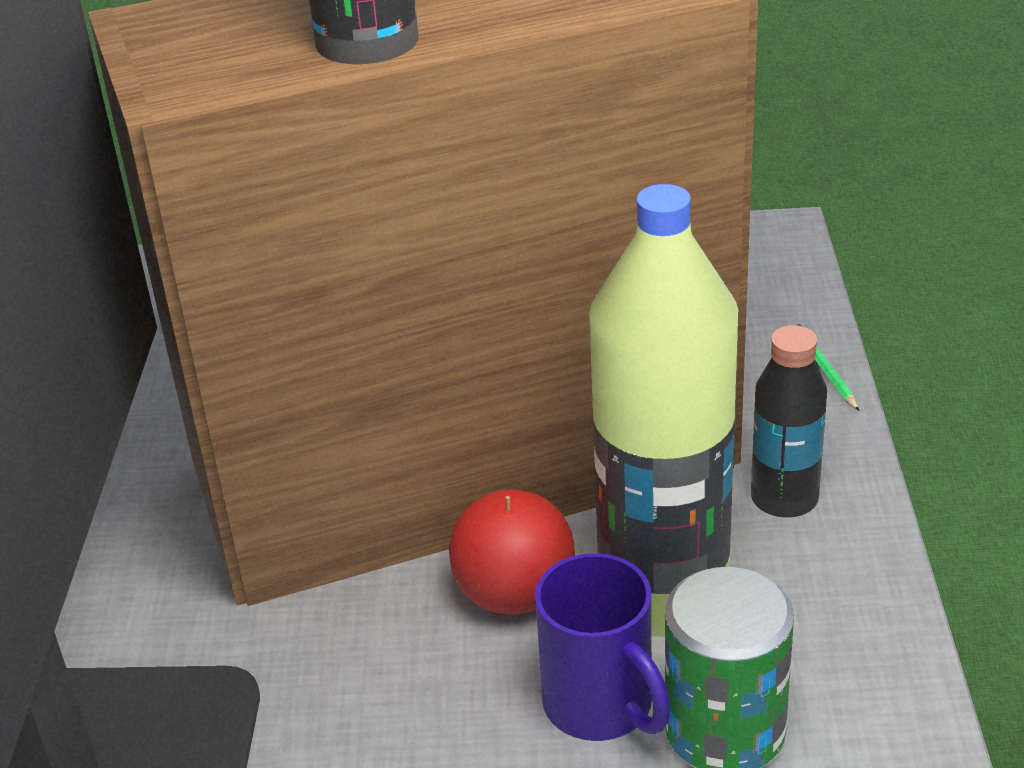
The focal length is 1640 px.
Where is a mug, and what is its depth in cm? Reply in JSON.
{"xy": [602, 664], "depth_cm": 97.3}
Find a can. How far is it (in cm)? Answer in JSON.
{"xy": [728, 668], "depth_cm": 92.6}
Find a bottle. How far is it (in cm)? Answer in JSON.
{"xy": [664, 402], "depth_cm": 95.9}
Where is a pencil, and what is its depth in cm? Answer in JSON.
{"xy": [835, 378], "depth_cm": 127.3}
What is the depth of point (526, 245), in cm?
102.9
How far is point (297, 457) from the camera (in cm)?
106.5
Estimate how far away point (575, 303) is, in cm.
106.9
